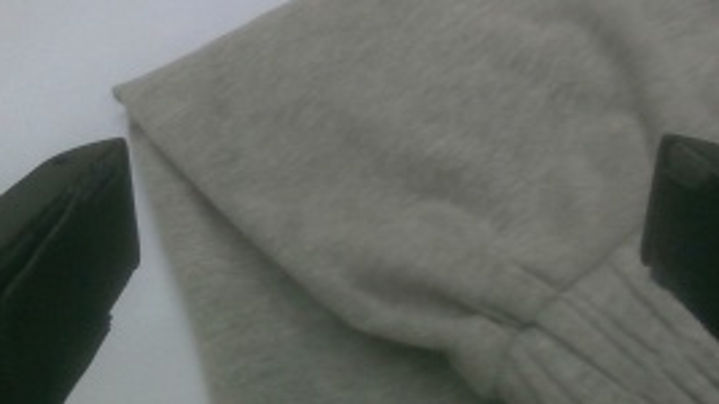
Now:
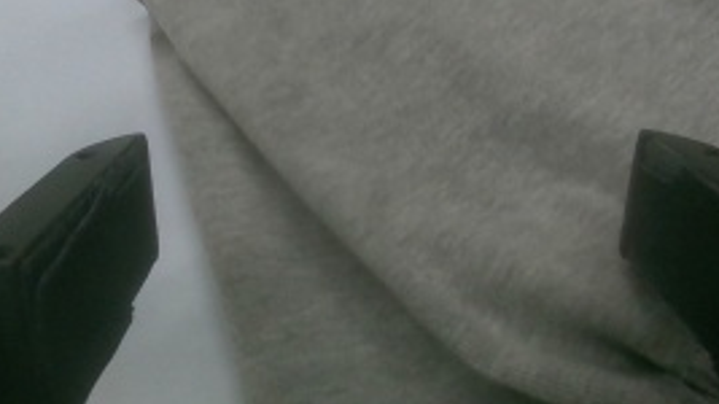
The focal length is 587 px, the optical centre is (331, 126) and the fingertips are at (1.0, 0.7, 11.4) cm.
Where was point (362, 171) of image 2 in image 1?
[282, 206]
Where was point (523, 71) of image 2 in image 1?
[394, 125]
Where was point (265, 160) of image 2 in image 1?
[211, 204]
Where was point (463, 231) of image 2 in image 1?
[351, 240]
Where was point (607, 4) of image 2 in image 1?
[451, 72]
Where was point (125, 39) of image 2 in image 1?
[109, 129]
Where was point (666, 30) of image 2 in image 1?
[493, 87]
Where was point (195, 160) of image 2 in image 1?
[164, 211]
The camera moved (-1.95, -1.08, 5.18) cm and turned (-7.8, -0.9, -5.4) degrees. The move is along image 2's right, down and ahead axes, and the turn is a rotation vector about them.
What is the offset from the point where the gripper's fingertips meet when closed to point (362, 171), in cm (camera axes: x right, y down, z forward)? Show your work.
Same point in image 1: (282, 206)
Lens distortion: small
Corrected for the turn = (282, 206) rotated by (7.8, 0.9, 5.4) degrees = (288, 121)
Parallax in x = 288 - 362 = -74 px
Pixels from centre = 288 - 331 = -43 px
Depth = (focal length * move right - pixels from centre * move ahead) / parallax = (587 * (-1.95) - (-43) * 5.18) / (-74) = (-1144.65 - (-222.74)) / (-74) = -921.91 / (-74) = 12.5 cm
Right of the camera = (x - centre x) * depth / focal length = (362 - 331) * 12.5 / 587 = 0.7 cm
Down from the camera = (y - centre y) * depth / focal length = (171 - 126) * 12.5 / 587 = 1.0 cm
From the fingertips = (right, down, depth) - fingertips = (0.7, 1.0, 12.5) - (1.0, 0.7, 11.4) = (-0.3, 0.3, 1.1) cm
Would closing now pinch that exact spot? maybe
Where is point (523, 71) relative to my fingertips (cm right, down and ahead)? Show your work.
Same point in image 1: (394, 125)
Lens distortion: small
Corrected for the turn = (394, 125) rotated by (7.8, 0.9, 5.4) degrees = (408, 51)
Parallax in x = 408 - 523 = -115 px
Pixels from centre = 408 - 331 = 77 px
Depth = (focal length * move right - pixels from centre * move ahead) / parallax = (587 * (-1.95) - 77 * 5.18) / (-115) = (-1144.65 - 398.86) / (-115) = -1543.51 / (-115) = 13.4 cm
Right of the camera = (x - centre x) * depth / focal length = (523 - 331) * 13.4 / 587 = 4.4 cm
Down from the camera = (y - centre y) * depth / focal length = (71 - 126) * 13.4 / 587 = -1.3 cm
From the fingertips = (right, down, depth) - fingertips = (4.4, -1.3, 13.4) - (1.0, 0.7, 11.4) = (3.4, -2.0, 2.0) cm
Would closing now pinch that exact spot? no
